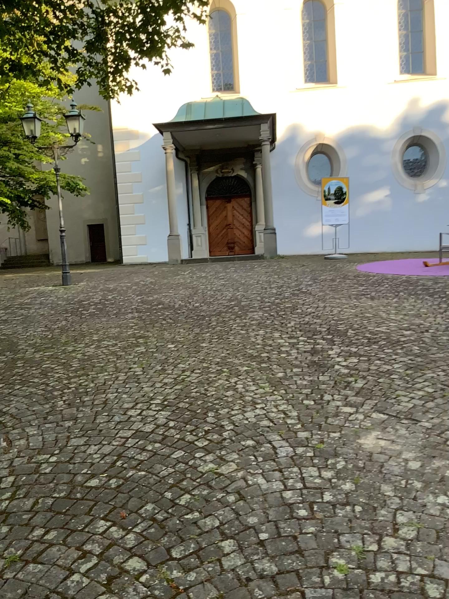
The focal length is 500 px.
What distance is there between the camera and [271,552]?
6.10ft

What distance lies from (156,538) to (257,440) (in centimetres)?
94

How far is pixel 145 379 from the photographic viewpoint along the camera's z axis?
398 centimetres

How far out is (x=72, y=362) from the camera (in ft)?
15.0

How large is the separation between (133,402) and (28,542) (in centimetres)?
148

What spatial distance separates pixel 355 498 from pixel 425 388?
1507 mm

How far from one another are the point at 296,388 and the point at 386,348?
118cm

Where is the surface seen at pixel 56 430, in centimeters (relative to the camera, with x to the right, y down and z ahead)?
(-102, 84, 306)

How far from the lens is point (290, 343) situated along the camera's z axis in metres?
4.73

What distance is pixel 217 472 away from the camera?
2.44 meters

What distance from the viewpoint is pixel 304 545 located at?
1.88 meters

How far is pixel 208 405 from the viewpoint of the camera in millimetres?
3361

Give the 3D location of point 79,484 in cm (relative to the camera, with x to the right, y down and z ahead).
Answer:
(-70, 93, 243)

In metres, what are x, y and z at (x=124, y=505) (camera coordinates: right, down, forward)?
(-0.44, 0.94, 2.23)

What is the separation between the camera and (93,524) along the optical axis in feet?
6.93

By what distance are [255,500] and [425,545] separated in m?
0.70

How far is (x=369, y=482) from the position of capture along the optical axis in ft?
7.54
